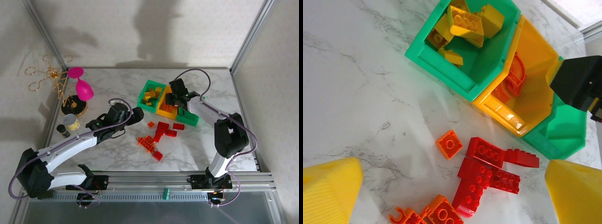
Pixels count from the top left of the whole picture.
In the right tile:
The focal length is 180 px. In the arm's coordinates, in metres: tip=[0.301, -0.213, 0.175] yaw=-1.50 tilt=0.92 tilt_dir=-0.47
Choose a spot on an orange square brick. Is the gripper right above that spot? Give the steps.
Orange square brick: pixel (449, 144)
Spot straight below the gripper: (381, 160)
Error right in the picture ≈ 0.094 m
Error up in the picture ≈ 0.023 m
Picture right, in the arm's axes = (cos(yaw), sin(yaw)) = (cos(-1.50), sin(-1.50)) = (0.071, -0.997)
Picture up, in the arm's axes = (-sin(yaw), cos(yaw)) = (0.997, 0.071)
Move = error right × picture right + error up × picture up = 0.094 × (0.071, -0.997) + 0.023 × (0.997, 0.071) = (0.030, -0.092) m
New position = tip + move = (0.301, -0.213) + (0.030, -0.092) = (0.331, -0.305) m
Distance to move = √(0.030² + (-0.092)²) = 0.097 m
Lined up (within 0.02 m)? 0.097 ≥ 0.02, so no
